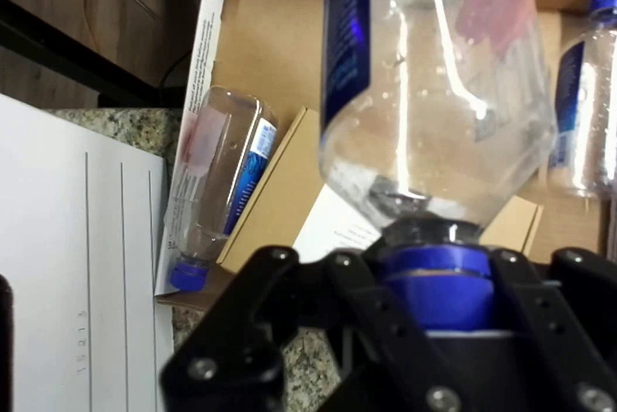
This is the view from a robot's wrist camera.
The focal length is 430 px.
Would the blue cap at [187, 274] need to be nudged right or left to be horizontally centred in the image?
Right
How do I get the bottle at [232, 139] to the location of the brown cardboard parcel at [268, 60]? Answer in camera directions: left/right, up/down, forward/back.
Right 2.1 centimetres; up 8.8 centimetres; forward 6.0 centimetres
As seen in the frame, should the blue cap at [187, 274] be carried up or down to reach the brown cardboard parcel?
Up
